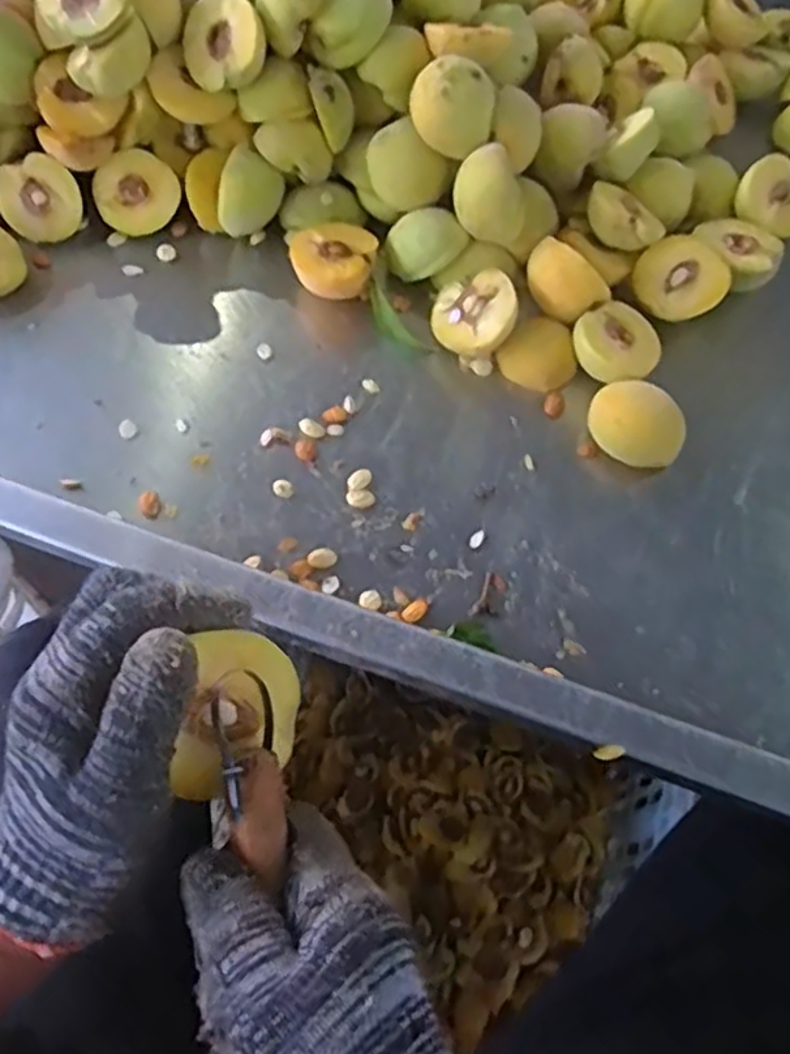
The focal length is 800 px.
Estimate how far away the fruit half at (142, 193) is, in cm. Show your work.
Opposite edges: (91, 192), (181, 192)
True span ≈ 7.0 cm
Apparent span = 181 − 91 = 90 px
Distance = focal length × true span / apparent span = 800 × 7.0 / 90 = 62.2 cm
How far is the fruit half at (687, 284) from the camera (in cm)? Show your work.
Opposite edges: (630, 278), (732, 278)
True span ≈ 7.4 cm
Apparent span = 732 − 630 = 102 px
Distance = focal length × true span / apparent span = 800 × 7.4 / 102 = 58.0 cm
